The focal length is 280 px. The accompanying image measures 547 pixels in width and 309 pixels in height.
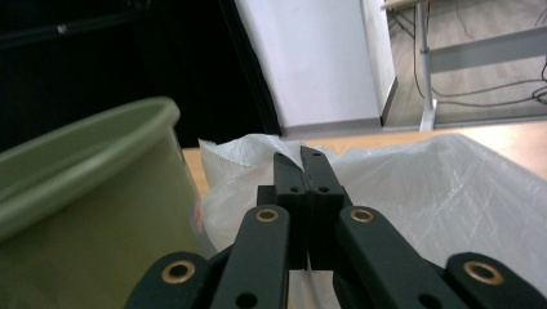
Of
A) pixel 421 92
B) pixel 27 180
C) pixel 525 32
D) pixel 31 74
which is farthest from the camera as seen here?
pixel 421 92

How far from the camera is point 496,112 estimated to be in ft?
4.992

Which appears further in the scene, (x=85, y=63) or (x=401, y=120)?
(x=401, y=120)

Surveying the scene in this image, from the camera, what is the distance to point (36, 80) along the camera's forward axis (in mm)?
1032

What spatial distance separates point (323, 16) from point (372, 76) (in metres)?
0.455

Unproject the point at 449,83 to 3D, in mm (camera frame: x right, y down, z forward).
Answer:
(1278, -515, 2016)

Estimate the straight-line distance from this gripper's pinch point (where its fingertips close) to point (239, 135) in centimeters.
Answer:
157.5

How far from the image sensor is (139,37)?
136.3 centimetres

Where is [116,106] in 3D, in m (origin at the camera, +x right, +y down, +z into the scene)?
(-0.717, -0.220, 1.282)

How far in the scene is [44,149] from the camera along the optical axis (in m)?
0.281

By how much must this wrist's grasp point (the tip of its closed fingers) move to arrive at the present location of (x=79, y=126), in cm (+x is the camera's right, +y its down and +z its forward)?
(-20.9, -3.5, 17.6)

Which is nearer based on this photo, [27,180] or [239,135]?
[27,180]

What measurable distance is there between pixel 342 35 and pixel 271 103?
2.151 feet

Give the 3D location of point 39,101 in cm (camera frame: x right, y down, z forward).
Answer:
(-87.4, -19.9, 104.2)

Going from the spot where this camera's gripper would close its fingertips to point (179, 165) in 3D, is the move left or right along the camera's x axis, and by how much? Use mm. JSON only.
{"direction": "left", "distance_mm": 81}

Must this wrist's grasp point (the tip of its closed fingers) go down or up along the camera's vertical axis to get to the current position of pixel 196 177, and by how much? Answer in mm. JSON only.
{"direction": "down", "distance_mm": 40}

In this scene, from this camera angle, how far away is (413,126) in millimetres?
1653

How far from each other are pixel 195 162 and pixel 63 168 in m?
0.341

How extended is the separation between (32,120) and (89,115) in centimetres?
19.6

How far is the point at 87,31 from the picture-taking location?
1.120 m

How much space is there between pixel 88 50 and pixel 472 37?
3.189 meters

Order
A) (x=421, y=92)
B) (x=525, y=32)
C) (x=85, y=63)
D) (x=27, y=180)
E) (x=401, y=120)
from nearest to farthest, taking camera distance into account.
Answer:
(x=27, y=180) → (x=85, y=63) → (x=525, y=32) → (x=401, y=120) → (x=421, y=92)

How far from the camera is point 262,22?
1764 mm

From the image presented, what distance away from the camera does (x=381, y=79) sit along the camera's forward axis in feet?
6.021

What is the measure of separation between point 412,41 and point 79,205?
3.915 meters

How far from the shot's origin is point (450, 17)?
146.42 inches

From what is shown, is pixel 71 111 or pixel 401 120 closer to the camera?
pixel 71 111
